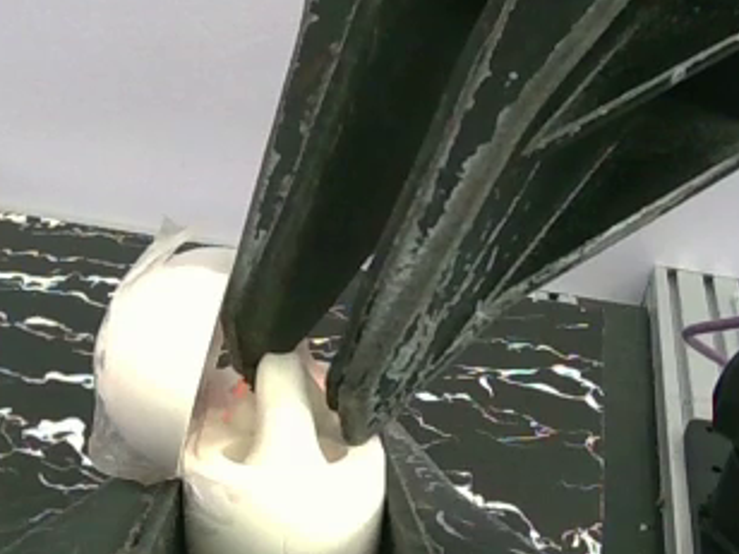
Prompt: Nearer to camera: the point at (27, 514), or the point at (49, 193)?
Response: point at (27, 514)

Prompt: What's the depth to the point at (125, 94)? Measure in inches. Leave out the unit.
Response: 32.9

Prompt: how far behind the point at (178, 428), depth-wise, is the point at (562, 404)? Measure in inches. Leave out the unit.
Response: 22.1

Prompt: camera to the point at (286, 193) distance pls
Measure in inches. Leave out the unit.
Response: 4.2

Prompt: Is the point at (658, 394) less than 54 inches away from where the picture was taken?
Response: yes

Prompt: Distance between the point at (178, 428) and the point at (562, 404) please
Measure in inches. Leave out the unit.
Response: 23.2

Prompt: Taking depth into account, what's the distance between the point at (286, 193) and the point at (27, 514)? Measure in inches. Leave out the unit.
Response: 19.5

